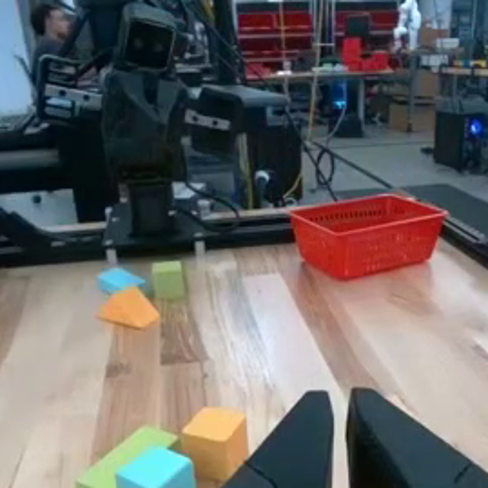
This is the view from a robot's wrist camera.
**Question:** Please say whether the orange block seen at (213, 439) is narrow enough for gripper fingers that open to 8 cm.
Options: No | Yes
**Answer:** Yes

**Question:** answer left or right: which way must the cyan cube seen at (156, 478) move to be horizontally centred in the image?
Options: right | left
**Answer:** right

